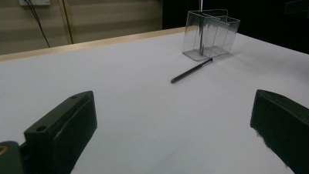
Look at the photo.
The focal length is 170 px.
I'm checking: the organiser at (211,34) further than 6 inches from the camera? yes
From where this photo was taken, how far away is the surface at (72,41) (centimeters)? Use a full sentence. From the viewpoint of this photo, the surface at (72,41) is 143.1 centimeters away.
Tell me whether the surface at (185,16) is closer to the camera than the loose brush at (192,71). no
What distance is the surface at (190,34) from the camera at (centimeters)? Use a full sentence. The surface at (190,34) has a depth from the camera of 38.4 centimeters.
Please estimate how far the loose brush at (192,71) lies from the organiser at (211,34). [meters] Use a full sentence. Measured in 3D, the distance from the loose brush at (192,71) to the organiser at (211,34) is 0.098 meters.
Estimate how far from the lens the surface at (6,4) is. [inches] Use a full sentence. The depth of the surface at (6,4) is 41.8 inches.
